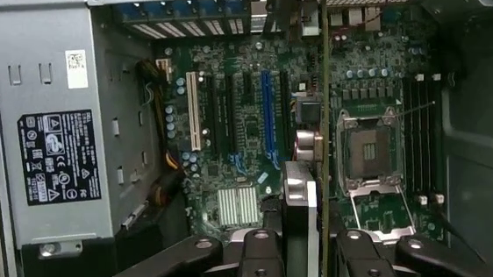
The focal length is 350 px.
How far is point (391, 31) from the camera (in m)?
0.400
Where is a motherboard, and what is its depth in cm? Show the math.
Location: (240, 92)
Endpoints: (165, 131), (429, 122)
Size in the image = √((429 − 165)² + (131 − 122)²) = 264 px
Actual size ≈ 30.5 cm
Depth = focal length × actual size ÷ size in the image = 350 × 30.5 ÷ 264 = 40.4 cm
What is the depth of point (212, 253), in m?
0.096
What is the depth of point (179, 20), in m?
0.282
